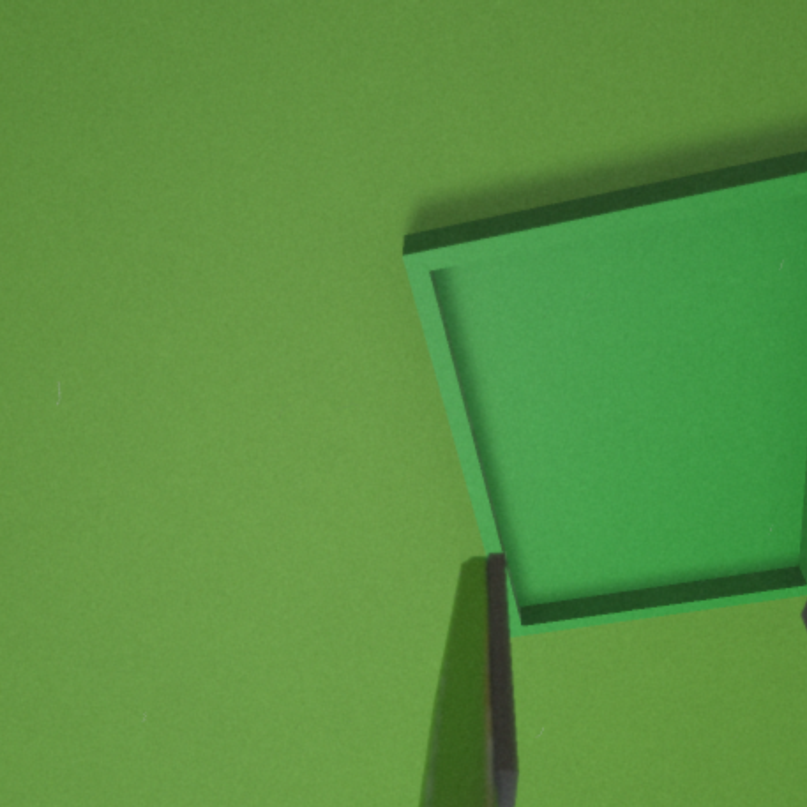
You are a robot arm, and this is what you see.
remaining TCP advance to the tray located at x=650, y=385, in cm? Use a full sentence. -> The forward offset of the tray located at x=650, y=385 from the gripper's fingertips along the tool axis is 12.4 cm.
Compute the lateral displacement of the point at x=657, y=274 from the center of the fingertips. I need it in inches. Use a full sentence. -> Lining my fingers up with the point at x=657, y=274 takes a sideways move of 1.1 in right.
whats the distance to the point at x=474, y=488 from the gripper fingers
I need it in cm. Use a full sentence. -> Measured from the fingertips, the point at x=474, y=488 is 14.8 cm away.
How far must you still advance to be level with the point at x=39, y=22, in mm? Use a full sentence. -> The along-axis distance from the fingertips to the point at x=39, y=22 works out to 126 mm.
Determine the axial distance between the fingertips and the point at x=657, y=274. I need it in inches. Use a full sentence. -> Only counting the approach direction, the point at x=657, y=274 is forward of the fingertip plane by 4.9 in.
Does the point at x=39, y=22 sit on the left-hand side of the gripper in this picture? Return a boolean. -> true
